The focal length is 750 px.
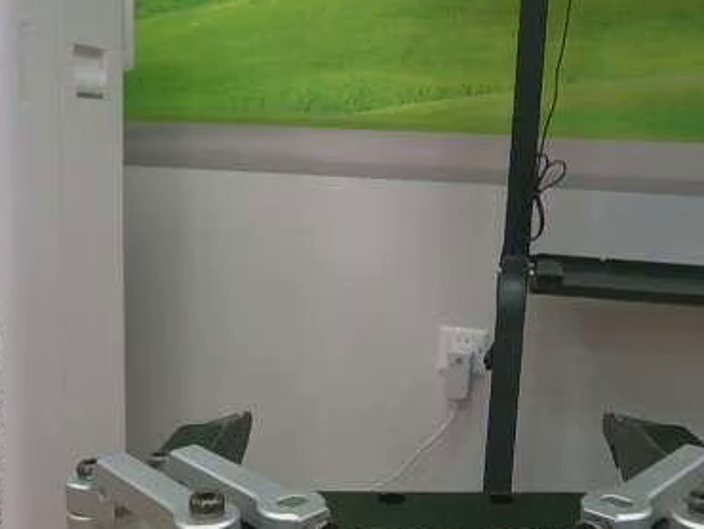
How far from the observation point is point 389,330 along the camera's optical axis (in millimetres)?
1360

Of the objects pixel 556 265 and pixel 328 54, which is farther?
pixel 328 54

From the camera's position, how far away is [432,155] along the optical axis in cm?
128.5

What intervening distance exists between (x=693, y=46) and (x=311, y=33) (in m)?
0.635

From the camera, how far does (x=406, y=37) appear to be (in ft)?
4.144

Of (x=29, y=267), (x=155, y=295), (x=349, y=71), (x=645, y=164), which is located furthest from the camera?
(x=155, y=295)

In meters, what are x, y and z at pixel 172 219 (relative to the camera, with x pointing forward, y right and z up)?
(1.439, -0.340, 0.085)

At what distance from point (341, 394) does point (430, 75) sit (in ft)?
1.987

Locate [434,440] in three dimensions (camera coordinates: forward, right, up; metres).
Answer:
(1.370, 0.153, -0.324)

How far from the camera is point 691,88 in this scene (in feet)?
3.784

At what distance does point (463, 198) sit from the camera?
4.210 ft

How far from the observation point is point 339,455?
1430 mm

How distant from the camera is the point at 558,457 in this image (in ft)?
4.298

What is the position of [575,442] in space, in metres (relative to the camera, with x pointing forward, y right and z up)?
(1.297, 0.395, -0.314)

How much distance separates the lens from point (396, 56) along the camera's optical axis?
4.176 feet

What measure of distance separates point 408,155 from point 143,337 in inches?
25.31

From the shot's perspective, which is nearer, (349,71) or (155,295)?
(349,71)

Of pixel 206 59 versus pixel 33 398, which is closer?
pixel 33 398

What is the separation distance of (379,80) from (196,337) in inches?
23.84

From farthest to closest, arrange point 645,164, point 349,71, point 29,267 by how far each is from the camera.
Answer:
point 349,71, point 645,164, point 29,267

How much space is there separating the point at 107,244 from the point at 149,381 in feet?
1.480

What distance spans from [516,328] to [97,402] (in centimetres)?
64.3

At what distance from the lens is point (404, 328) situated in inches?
53.19
